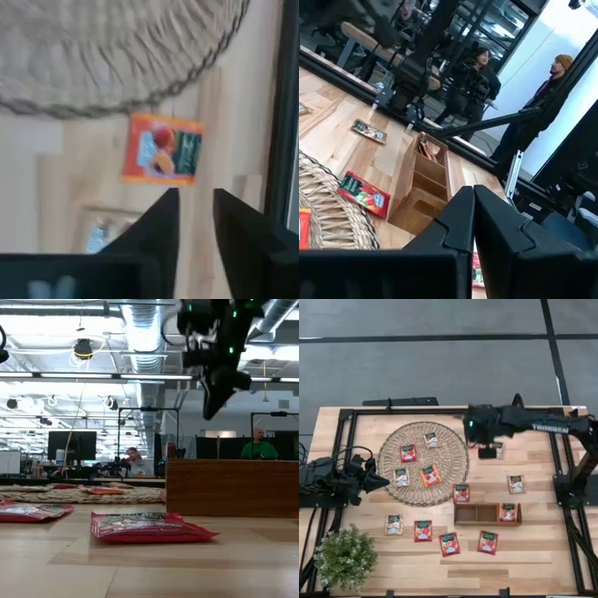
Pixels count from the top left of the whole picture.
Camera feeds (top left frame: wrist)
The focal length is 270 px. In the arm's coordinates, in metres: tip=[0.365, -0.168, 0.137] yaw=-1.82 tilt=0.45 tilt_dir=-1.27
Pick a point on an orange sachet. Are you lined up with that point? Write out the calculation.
Orange sachet: pixel (163, 149)
Spot straight below the gripper: (120, 150)
Error right in the picture ≈ 0.040 m
Error up in the picture ≈ 0.000 m
Picture right, in the arm's axes = (cos(yaw), sin(yaw)) = (cos(-1.82), sin(-1.82)) = (-0.247, -0.969)
Picture up, in the arm's axes = (-sin(yaw), cos(yaw)) = (0.969, -0.247)
Move = error right · picture right + error up · picture up = 0.040 · (-0.247, -0.969) + 0.000 · (0.969, -0.247) = (-0.010, -0.039) m
Target = tip + move = (0.365, -0.168) + (-0.010, -0.039) = (0.355, -0.207) m
Length of the move = √((-0.010)² + (-0.039)²) = 0.040 m
Lined up (within 0.02 m)? 0.040 ≥ 0.02, so no
